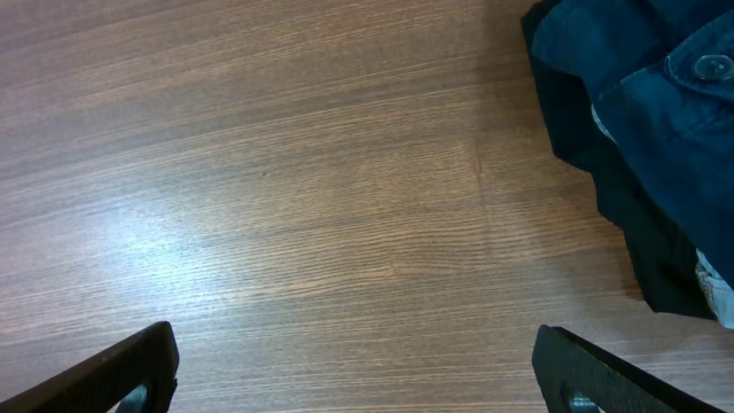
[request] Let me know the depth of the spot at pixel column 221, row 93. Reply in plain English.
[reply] Roughly 0.333 m from the viewpoint.
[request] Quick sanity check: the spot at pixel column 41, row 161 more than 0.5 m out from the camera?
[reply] no
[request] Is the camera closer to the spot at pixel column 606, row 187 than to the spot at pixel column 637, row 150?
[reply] no
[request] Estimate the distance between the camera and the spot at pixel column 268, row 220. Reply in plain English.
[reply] About 0.307 m from the camera.
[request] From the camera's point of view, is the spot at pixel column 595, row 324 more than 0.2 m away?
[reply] yes
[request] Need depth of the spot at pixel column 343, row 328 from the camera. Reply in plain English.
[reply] I'd say 0.285 m.
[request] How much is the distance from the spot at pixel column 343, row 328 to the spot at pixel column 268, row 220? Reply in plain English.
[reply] Roughly 0.105 m.
